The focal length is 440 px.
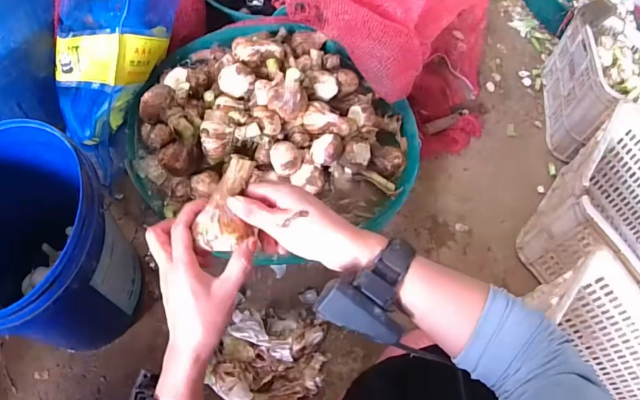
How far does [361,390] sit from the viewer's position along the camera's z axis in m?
0.629

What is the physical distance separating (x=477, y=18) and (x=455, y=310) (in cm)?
100.8

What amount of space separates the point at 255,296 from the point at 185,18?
24.36 inches

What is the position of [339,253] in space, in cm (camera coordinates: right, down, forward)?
(1.7, 4.4, 36.3)

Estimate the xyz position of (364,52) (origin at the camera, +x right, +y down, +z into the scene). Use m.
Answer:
(0.097, -0.278, 0.808)

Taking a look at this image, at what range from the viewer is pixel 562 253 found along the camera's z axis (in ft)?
2.716

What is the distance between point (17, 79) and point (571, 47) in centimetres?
140.0

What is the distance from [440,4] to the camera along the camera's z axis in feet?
2.924

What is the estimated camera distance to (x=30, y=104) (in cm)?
76.9

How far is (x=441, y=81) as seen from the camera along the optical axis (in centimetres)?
112.2

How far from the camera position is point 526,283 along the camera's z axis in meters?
0.942

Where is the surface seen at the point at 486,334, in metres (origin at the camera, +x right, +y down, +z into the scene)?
(0.138, 0.102, 0.320)

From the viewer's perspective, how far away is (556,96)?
1.168m

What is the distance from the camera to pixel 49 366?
699mm

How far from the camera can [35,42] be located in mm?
688
